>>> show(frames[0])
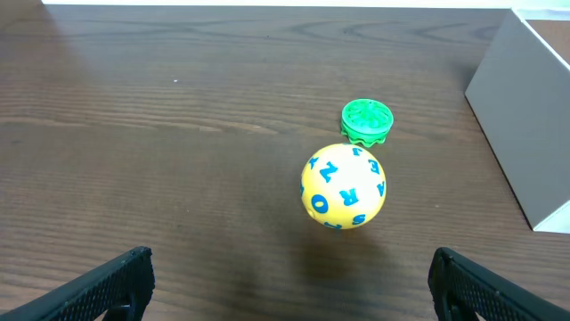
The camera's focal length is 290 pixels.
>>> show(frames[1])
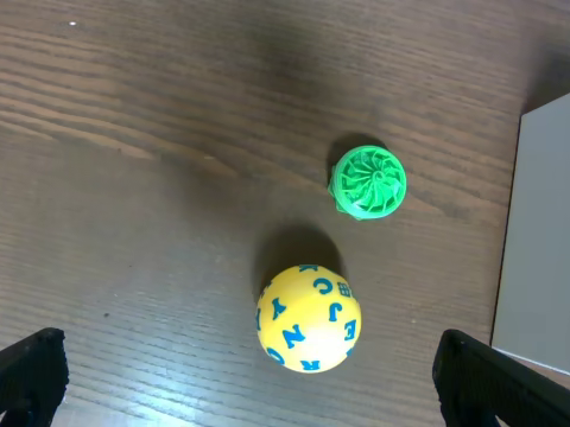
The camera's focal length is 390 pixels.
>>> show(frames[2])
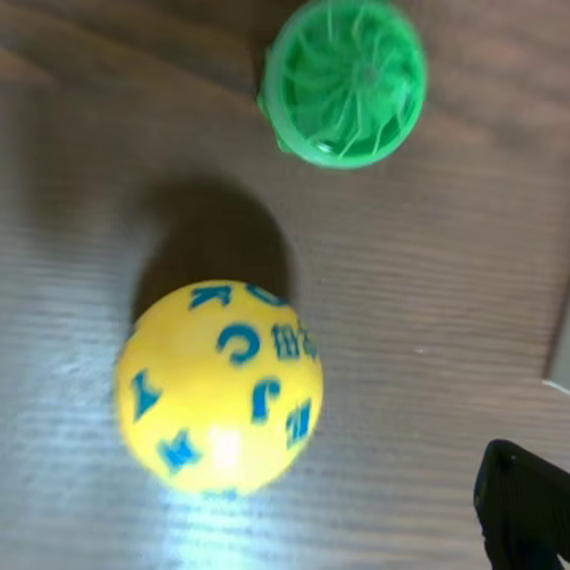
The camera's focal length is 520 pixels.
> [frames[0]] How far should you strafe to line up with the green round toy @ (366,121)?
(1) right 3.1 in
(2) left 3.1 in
(1)
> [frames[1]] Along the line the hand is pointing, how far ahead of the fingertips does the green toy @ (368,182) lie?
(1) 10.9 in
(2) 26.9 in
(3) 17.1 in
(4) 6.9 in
(4)
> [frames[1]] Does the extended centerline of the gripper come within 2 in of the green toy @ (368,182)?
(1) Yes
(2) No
(2)
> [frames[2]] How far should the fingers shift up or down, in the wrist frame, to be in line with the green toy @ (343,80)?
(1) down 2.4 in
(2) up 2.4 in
(2)
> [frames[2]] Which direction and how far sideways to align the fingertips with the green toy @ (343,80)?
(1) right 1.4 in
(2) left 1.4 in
(1)
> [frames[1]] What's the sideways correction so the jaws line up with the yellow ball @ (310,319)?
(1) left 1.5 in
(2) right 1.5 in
(2)
